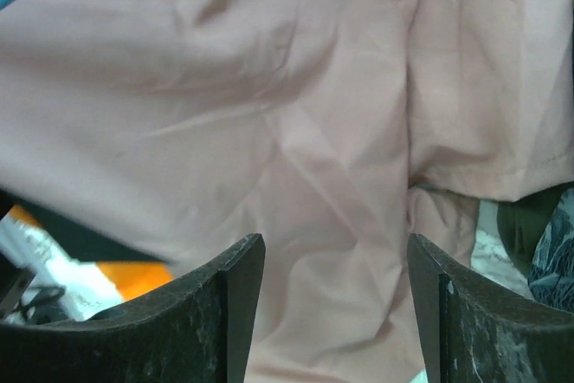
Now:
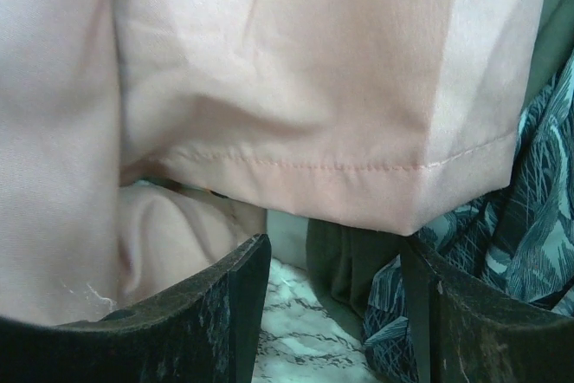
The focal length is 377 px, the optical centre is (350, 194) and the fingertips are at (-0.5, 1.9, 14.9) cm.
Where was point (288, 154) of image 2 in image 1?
[479, 169]
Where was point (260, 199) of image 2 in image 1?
[466, 192]
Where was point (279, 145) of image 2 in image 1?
[475, 165]
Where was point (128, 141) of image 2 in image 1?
[411, 167]
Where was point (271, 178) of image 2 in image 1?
[471, 181]
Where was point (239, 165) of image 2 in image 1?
[458, 176]
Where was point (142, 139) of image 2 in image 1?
[416, 165]
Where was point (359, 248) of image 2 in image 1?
[525, 222]
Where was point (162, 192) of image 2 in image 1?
[424, 191]
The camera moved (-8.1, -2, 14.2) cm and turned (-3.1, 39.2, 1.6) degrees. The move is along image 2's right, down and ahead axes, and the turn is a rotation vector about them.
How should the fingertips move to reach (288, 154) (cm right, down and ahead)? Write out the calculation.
Same point in image 1: (479, 169)
Lens distortion: small
With the camera's turn undone = (479, 169) rotated by (3.1, -39.2, -1.6) degrees = (209, 147)
Disparity in x = 209 - 288 = -79 px
Pixels from centre = 209 - 350 = -141 px
Depth = (focal length * move right - pixels from centre * move ahead) / disparity = (377 * (-8.1) - (-141) * 14.2) / (-79) = (-3053.7 - (-2002.2)) / (-79) = -1051.5 / (-79) = 13.3 cm
Right of the camera = (x - centre x) * depth / focal length = (288 - 350) * 13.3 / 377 = -2.2 cm
Down from the camera = (y - centre y) * depth / focal length = (154 - 194) * 13.3 / 377 = -1.4 cm
Offset = (right, down, depth) - fingertips = (-2.2, -1.4, 13.3) - (-0.5, 1.9, 14.9) = (-1.7, -3.3, -1.6) cm
Would closing now pinch that exact spot? no
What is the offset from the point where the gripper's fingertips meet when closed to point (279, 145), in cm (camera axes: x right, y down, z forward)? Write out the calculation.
Same point in image 1: (475, 165)
Lens distortion: small
With the camera's turn undone = (475, 165) rotated by (3.1, -39.2, -1.6) degrees = (205, 143)
Disparity in x = 205 - 279 = -74 px
Pixels from centre = 205 - 350 = -145 px
Depth = (focal length * move right - pixels from centre * move ahead) / disparity = (377 * (-8.1) - (-145) * 14.2) / (-74) = (-3053.7 - (-2059)) / (-74) = -994.7 / (-74) = 13.4 cm
Right of the camera = (x - centre x) * depth / focal length = (279 - 350) * 13.4 / 377 = -2.5 cm
Down from the camera = (y - centre y) * depth / focal length = (145 - 194) * 13.4 / 377 = -1.7 cm
Offset = (right, down, depth) - fingertips = (-2.5, -1.7, 13.4) - (-0.5, 1.9, 14.9) = (-2.0, -3.6, -1.5) cm
Would closing now pinch that exact spot? no
